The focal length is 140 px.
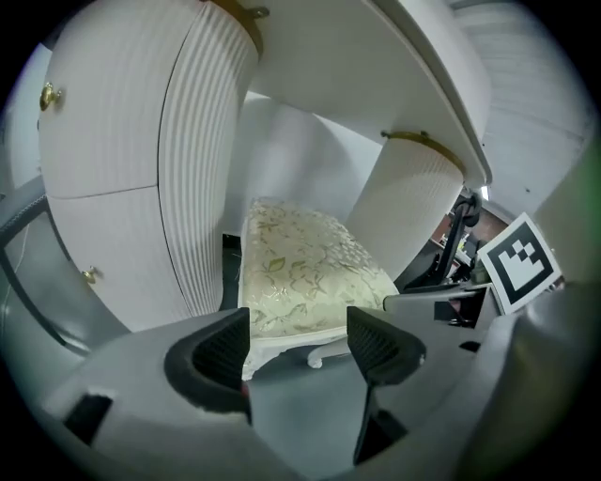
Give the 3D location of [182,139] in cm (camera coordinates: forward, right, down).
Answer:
(12.0, -14.1, -11.9)

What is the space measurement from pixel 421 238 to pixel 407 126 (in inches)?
12.42

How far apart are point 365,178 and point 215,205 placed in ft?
2.470

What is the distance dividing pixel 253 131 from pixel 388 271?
728 mm

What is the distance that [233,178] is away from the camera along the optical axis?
1.858 feet

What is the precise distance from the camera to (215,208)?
0.265 m

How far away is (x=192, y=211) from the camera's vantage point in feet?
0.638

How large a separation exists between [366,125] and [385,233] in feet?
1.249

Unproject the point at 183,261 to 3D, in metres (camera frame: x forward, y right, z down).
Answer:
(0.219, -0.216, 0.043)

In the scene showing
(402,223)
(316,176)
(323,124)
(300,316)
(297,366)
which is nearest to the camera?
(300,316)

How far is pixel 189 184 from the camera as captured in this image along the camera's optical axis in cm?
16.5

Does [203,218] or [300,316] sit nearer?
[300,316]

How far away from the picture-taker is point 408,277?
980mm

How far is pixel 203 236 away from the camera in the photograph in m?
0.251

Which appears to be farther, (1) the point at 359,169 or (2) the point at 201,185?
(1) the point at 359,169

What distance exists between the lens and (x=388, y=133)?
358 mm

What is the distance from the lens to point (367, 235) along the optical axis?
0.422m

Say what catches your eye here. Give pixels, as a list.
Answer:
- seat (305, 272)
